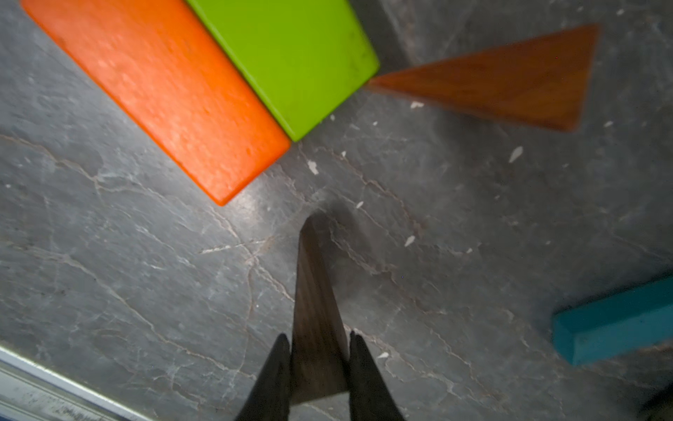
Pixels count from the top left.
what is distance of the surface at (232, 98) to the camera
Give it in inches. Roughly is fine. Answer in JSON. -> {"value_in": 2}
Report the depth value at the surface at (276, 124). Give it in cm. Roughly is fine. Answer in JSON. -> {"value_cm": 6}
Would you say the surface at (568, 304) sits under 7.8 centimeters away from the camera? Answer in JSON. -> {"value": false}
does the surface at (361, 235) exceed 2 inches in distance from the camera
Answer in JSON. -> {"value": true}
